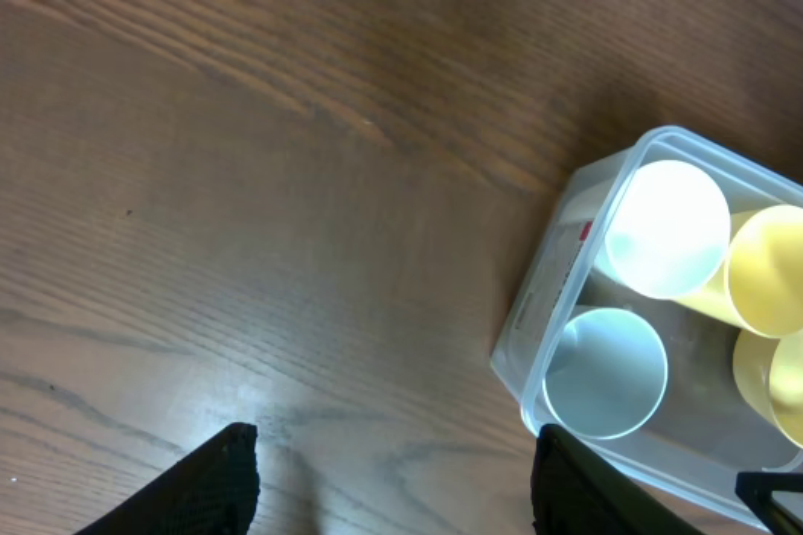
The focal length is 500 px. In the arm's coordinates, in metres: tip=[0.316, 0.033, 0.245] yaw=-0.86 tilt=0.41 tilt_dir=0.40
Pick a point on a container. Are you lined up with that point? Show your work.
Container: pixel (707, 439)
Spot straight below the gripper: (337, 297)
Offset right in the picture ≈ 0.294 m
Offset up in the picture ≈ -0.116 m
Picture right, in the arm's axes = (cos(yaw), sin(yaw)) = (cos(-0.86), sin(-0.86)) = (0.652, -0.758)
Picture up, in the arm's axes = (-sin(yaw), cos(yaw)) = (0.758, 0.652)
Move = offset right × picture right + offset up × picture up = 0.294 × (0.652, -0.758) + (-0.116) × (0.758, 0.652) = (0.104, -0.298) m
New position = tip + move = (0.316, 0.033) + (0.104, -0.298) = (0.420, -0.265) m
Distance to move = √(0.104² + (-0.298)²) = 0.316 m
Lined up (within 0.02 m)? 0.316 ≥ 0.02, so no
